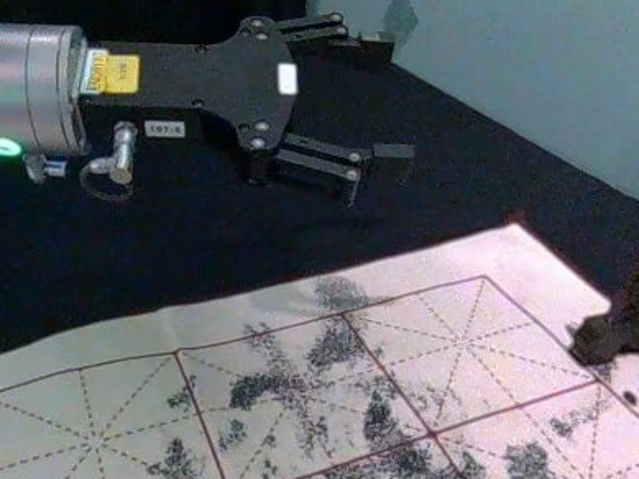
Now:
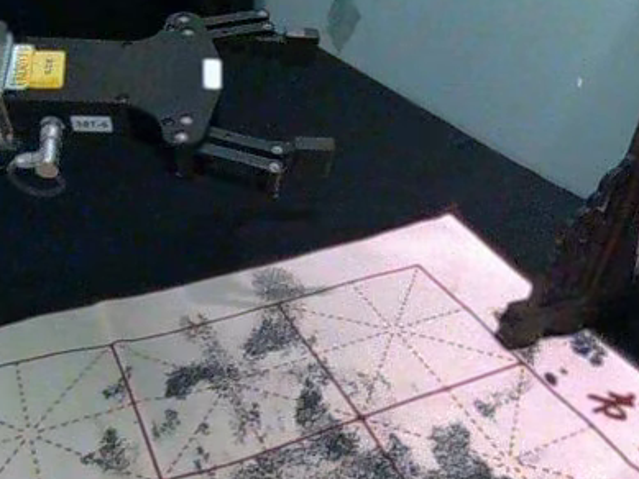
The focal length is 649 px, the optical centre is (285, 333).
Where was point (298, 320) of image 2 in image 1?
[363, 331]
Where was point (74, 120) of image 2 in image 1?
[148, 125]
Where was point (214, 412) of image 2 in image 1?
[280, 424]
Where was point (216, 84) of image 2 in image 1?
[291, 89]
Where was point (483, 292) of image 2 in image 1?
[554, 305]
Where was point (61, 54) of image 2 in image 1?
[135, 59]
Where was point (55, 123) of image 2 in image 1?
[128, 128]
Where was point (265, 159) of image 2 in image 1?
[342, 167]
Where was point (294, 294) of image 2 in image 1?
[358, 304]
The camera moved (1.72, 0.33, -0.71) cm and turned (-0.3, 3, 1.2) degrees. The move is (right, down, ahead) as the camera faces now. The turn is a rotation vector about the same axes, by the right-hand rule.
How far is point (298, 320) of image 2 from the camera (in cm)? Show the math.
In image 1: (363, 331)
Lens distortion: small
Without the rotation = (363, 331) rotated by (0.3, -3, -1.2) degrees = (329, 326)
Shift in x = 329 - 298 = 31 px
Pixels from centre = 329 - 285 = 44 px
Depth = (focal length · move right - pixels from centre · move ahead) / shift = (649 · 1.72 - 44 · (-0.71)) / 31 = (1116.28 - (-31.24)) / 31 = 1147.52 / 31 = 37.0 cm
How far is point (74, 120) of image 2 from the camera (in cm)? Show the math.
In image 1: (148, 125)
Lens distortion: small
Without the rotation = (148, 125) rotated by (0.3, -3, -1.2) degrees = (107, 122)
Shift in x = 107 - 74 = 33 px
Pixels from centre = 107 - 285 = -178 px
Depth = (focal length · move right - pixels from centre · move ahead) / shift = (649 · 1.72 - (-178) · (-0.71)) / 33 = (1116.28 - 126.38) / 33 = 989.9 / 33 = 30.0 cm
